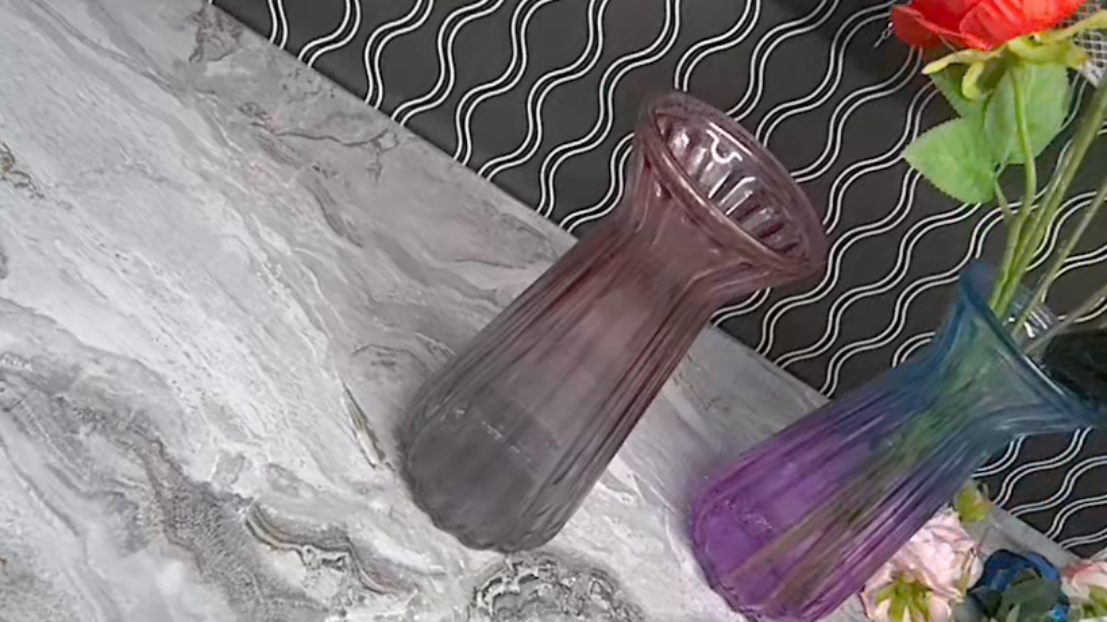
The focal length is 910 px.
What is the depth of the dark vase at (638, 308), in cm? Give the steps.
Real span ≈ 22.6 cm
Opposite edges: (457, 538), (763, 150)
Span in pixels = √((763 − 457)² + (538 − 150)²) = 494 px
Distance from the camera = focal length × real span / span in pixels = 910 × 22.6 / 494 = 41.6 cm
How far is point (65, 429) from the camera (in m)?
0.389
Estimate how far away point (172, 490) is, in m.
0.400
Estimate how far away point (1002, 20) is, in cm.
37.7
